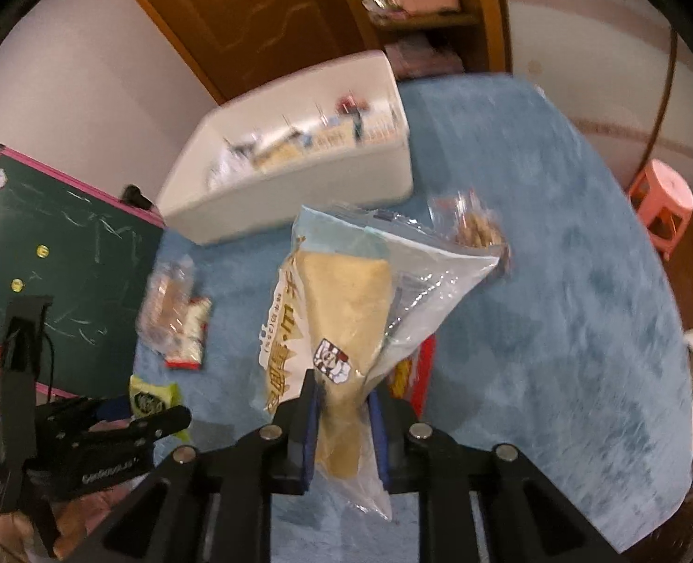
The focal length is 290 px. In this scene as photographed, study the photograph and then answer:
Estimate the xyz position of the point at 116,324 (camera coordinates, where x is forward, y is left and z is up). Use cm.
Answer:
(50.8, 54.1, -8.9)

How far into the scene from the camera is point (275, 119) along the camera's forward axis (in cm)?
42.2

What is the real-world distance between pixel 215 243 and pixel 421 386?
31.1 cm

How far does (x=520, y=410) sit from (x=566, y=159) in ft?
0.936

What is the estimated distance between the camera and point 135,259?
0.581 meters

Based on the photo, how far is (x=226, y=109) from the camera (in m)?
0.395

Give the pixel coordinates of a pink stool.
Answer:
(661, 204)

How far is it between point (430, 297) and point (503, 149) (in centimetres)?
28.3

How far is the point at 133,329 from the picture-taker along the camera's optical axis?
1.779 ft

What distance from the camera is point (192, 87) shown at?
106.7 cm

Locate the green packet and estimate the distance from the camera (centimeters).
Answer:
[153, 401], 17.4 centimeters

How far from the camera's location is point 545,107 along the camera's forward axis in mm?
287

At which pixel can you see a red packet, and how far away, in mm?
(418, 368), 204 mm

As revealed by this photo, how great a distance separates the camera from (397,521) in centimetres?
15.9

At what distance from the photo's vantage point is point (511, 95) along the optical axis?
1.036ft

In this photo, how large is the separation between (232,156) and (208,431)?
369 mm

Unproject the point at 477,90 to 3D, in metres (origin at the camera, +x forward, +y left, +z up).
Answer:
(0.340, -0.202, 0.303)

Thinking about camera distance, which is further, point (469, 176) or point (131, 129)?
point (131, 129)

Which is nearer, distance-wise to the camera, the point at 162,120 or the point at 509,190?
the point at 509,190

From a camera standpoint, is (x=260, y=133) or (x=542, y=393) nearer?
(x=542, y=393)
